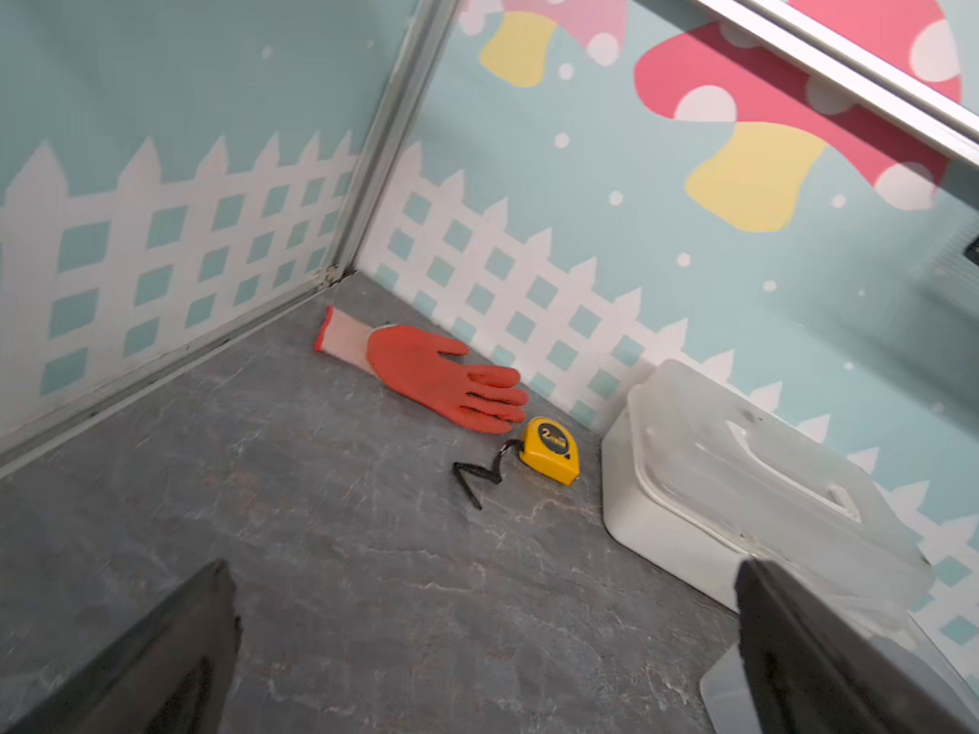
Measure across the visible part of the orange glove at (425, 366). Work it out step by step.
True size ≈ 22.3 cm
Opposite edges: (327, 315), (524, 417)
Apparent size = √((524 − 327)² + (417 − 315)²) = 222 px
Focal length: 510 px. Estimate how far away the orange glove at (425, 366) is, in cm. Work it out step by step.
Distance = focal length × true size / apparent size = 510 × 22.3 / 222 = 51.2 cm
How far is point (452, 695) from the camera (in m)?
0.299
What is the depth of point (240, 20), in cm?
33.4
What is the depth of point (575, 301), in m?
0.602
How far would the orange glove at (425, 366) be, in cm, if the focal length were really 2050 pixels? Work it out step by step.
Distance = focal length × true size / apparent size = 2050 × 22.3 / 222 = 205.9 cm
